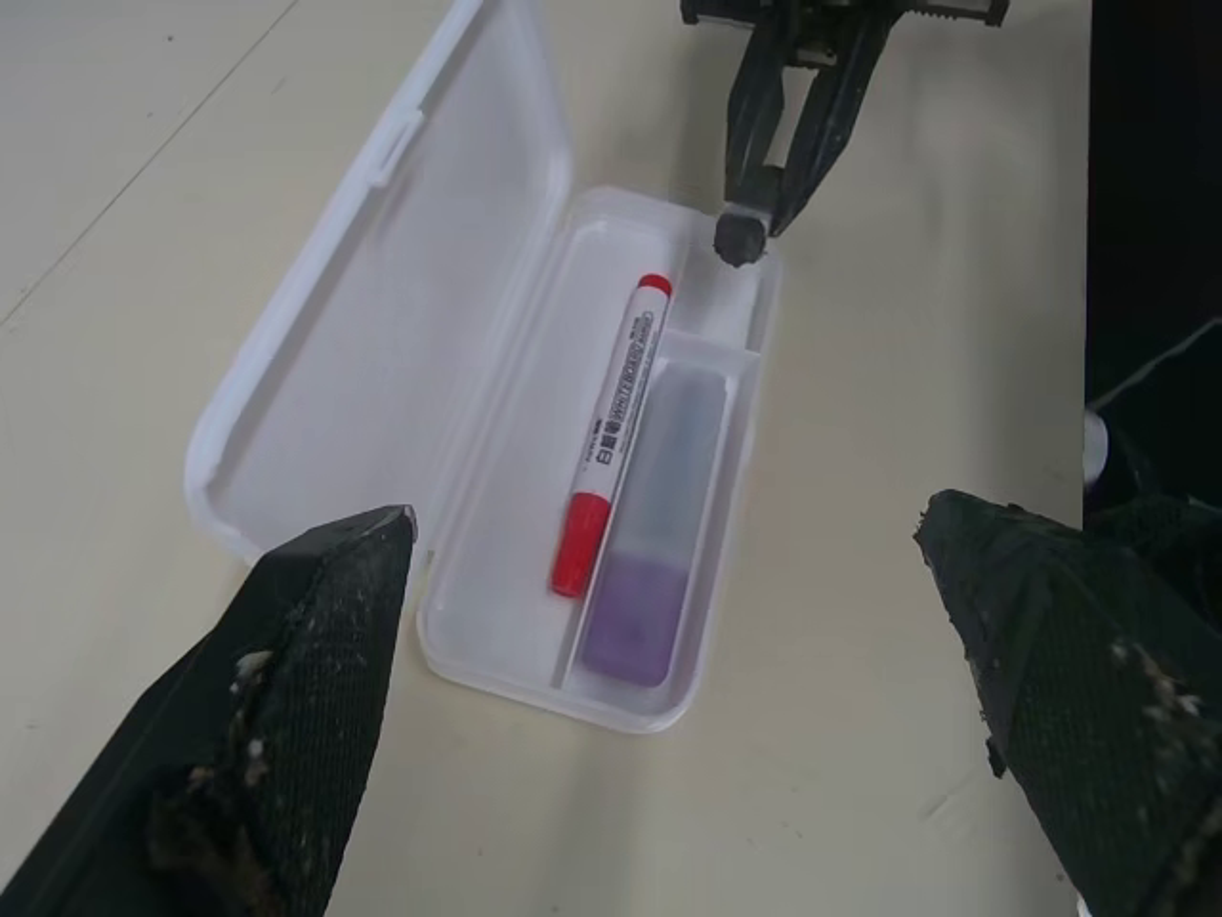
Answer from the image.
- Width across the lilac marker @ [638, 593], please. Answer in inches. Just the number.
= 1.1
